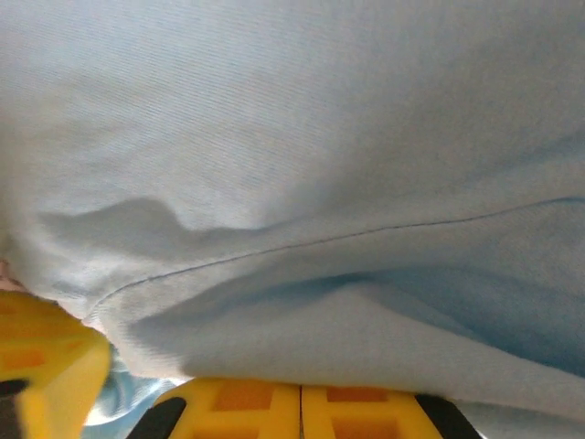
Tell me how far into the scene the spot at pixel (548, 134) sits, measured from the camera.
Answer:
2.8 inches
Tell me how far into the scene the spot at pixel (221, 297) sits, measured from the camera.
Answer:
3.4 inches
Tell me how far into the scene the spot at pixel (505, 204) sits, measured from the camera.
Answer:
3.0 inches
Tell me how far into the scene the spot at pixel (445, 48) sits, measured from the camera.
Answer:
2.7 inches
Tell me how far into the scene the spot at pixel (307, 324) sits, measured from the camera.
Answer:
3.0 inches
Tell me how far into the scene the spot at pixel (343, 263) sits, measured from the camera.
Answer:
3.3 inches
